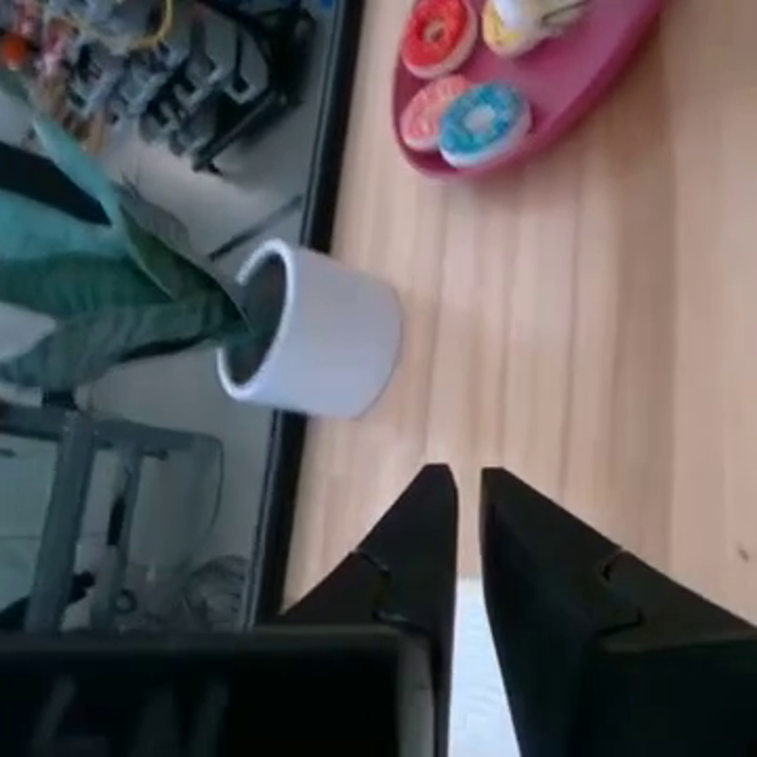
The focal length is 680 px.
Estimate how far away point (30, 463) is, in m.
2.635
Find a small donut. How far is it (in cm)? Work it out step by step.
Pixel: (421, 116)
Opposite edges: (411, 148), (446, 76)
Apparent span = sqrt((446 - 411)^2 + (148 - 76)^2) = 80 px
True span: about 4.6 cm
Distance = focal length * true span / apparent span = 680 * 4.6 / 80 = 39.1 cm
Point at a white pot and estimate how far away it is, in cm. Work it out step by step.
Pixel: (326, 366)
Opposite edges: (293, 409), (331, 260)
Apparent span = sqrt((331 - 293)^2 + (409 - 260)^2) = 154 px
True span: about 8.8 cm
Distance = focal length * true span / apparent span = 680 * 8.8 / 154 = 38.9 cm
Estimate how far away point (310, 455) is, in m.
0.454
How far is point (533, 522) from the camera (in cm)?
8.4
